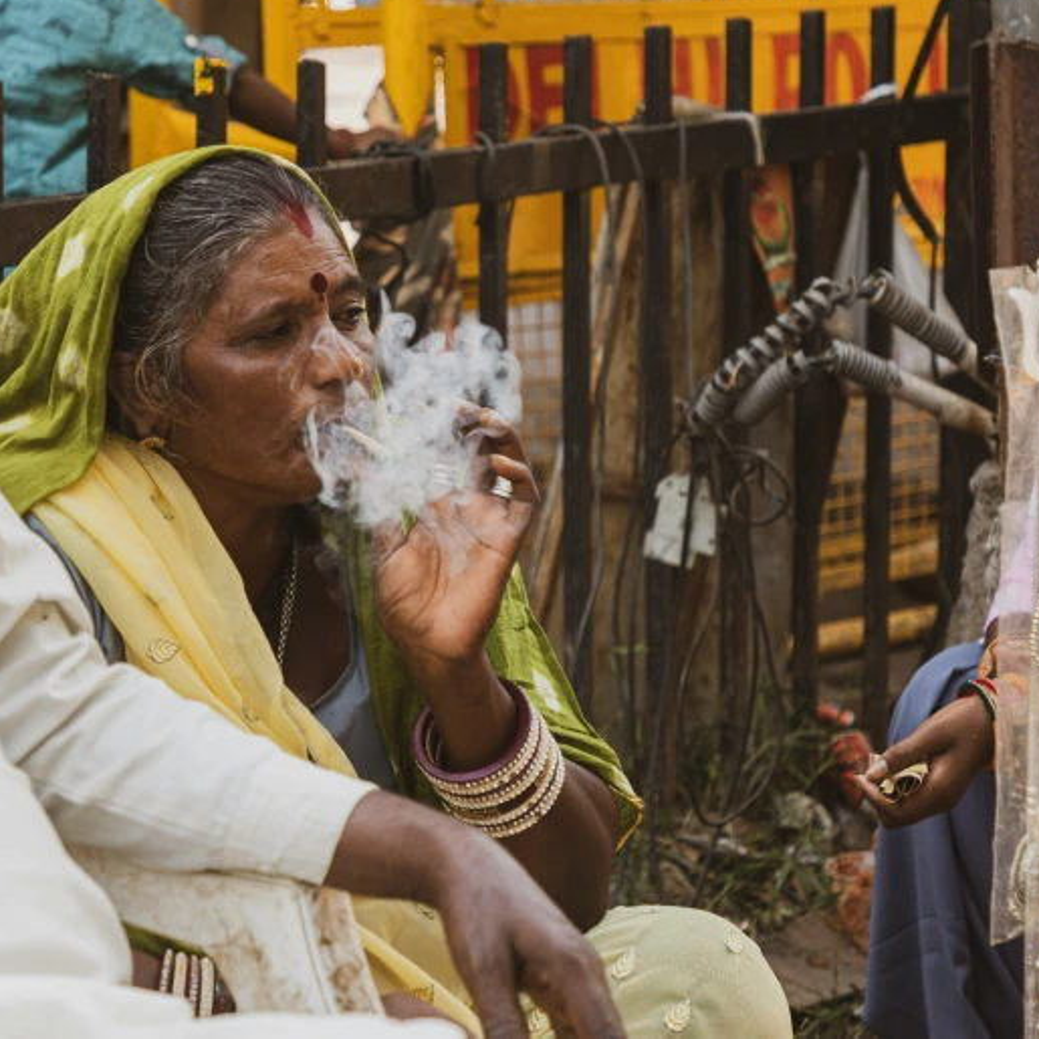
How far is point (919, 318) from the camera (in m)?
4.96
